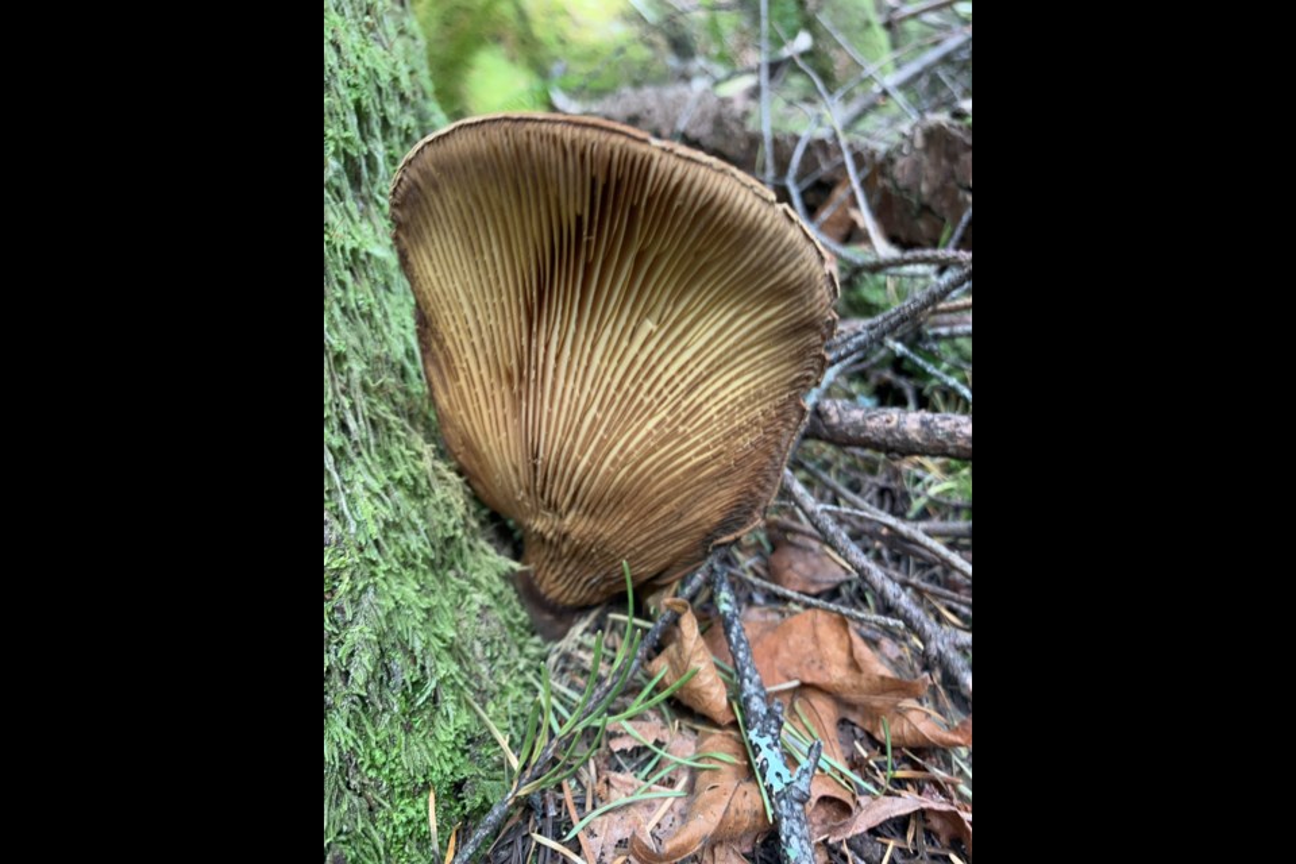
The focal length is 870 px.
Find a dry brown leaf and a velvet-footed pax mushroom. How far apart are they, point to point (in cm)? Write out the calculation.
Dry brown leaf: at (852, 679), depth ≈ 22.9 cm
Velvet-footed pax mushroom: at (610, 338), depth ≈ 20.8 cm
Difference across the image ≈ 10.8 cm
Depth difference = 22.9 - 20.8 = 2.1 cm
Straight-line distance = √(difference across the image² + depth difference²) = √(10.8² + 2.1²) = 11.0 cm
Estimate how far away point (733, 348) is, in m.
0.21
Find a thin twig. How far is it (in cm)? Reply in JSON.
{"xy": [883, 587], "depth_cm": 24.6}
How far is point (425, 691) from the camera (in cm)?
19.9
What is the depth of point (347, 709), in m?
0.18
